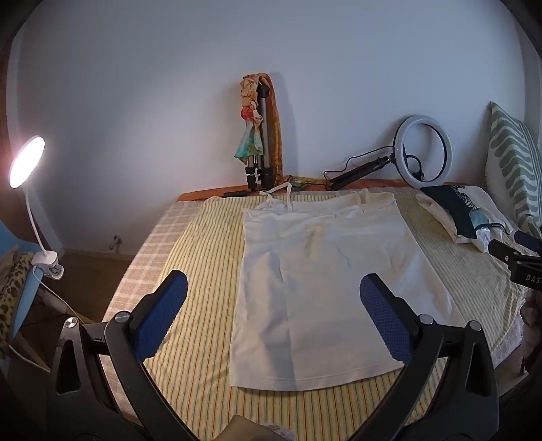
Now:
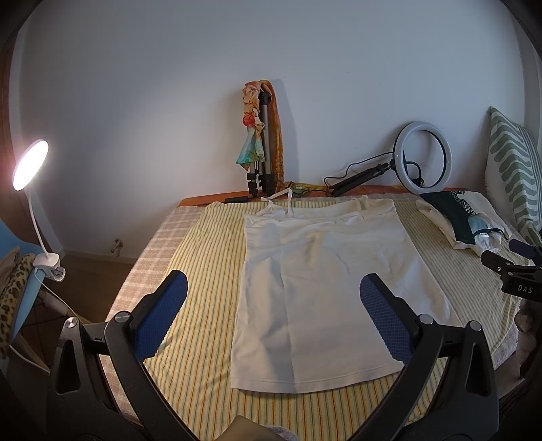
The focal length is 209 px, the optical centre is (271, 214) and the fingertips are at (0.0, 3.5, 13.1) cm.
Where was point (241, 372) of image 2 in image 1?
[240, 369]
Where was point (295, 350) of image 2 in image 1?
[295, 347]
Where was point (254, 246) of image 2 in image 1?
[253, 240]
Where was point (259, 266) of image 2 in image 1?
[259, 261]
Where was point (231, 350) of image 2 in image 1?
[230, 347]
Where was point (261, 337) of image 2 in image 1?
[260, 334]
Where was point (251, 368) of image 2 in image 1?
[250, 365]
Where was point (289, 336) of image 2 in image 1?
[288, 332]
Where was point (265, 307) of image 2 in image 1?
[265, 302]
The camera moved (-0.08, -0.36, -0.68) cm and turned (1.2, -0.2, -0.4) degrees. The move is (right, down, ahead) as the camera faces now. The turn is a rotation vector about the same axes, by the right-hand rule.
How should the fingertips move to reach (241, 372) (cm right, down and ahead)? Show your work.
In image 1: (240, 369)
Lens distortion: too large to triangulate
Depth by eye ≈ 19.6 cm
Right of the camera ≈ -3.6 cm
Down from the camera ≈ 18.8 cm
From the fingertips = (right, down, depth) - fingertips = (-3.6, 18.8, 19.6) - (0.0, 3.5, 13.1) = (-3.6, 15.3, 6.5) cm
Is that point where the fingertips would close? no
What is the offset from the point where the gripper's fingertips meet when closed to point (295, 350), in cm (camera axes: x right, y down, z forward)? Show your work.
In image 1: (295, 347)
Lens distortion: too large to triangulate
Depth by eye ≈ 22.0 cm
Right of the camera ≈ 3.0 cm
Down from the camera ≈ 17.0 cm
From the fingertips = (right, down, depth) - fingertips = (3.0, 17.0, 22.0) - (0.0, 3.5, 13.1) = (3.0, 13.5, 8.9) cm
Is that point where the fingertips would close? no
